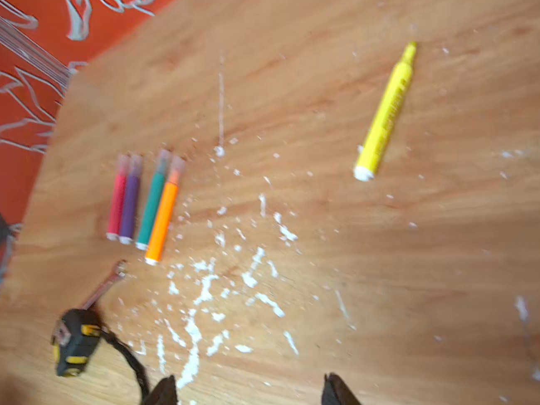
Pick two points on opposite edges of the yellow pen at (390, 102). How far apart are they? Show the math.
Actual size ≈ 12.3 cm
Endpoints: (361, 180), (414, 42)
Size in pixels = √((414 - 361)² + (180 - 42)²) = 148 px
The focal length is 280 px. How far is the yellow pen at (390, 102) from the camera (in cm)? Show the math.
Distance = focal length · actual size / size in pixels = 280 · 12.3 / 148 = 23.3 cm
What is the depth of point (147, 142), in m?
0.44
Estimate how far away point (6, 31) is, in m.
0.66
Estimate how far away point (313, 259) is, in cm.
24.0
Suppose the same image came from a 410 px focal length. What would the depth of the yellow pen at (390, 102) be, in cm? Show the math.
Distance = focal length · actual size / size in pixels = 410 · 12.3 / 148 = 34.1 cm
